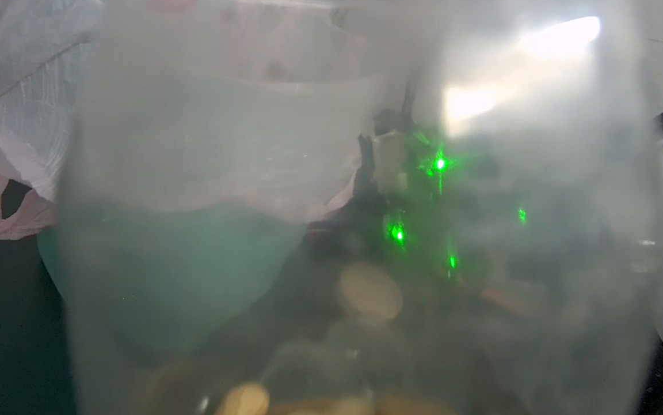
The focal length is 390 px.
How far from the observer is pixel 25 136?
17.8 centimetres

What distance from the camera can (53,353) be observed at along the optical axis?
30.1 centimetres

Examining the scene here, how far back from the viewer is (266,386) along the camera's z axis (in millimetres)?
232

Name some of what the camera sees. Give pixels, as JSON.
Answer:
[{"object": "peanut jar", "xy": [374, 95]}]

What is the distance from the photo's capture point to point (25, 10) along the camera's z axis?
0.158 metres

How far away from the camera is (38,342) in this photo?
0.301 m

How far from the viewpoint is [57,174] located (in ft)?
0.580
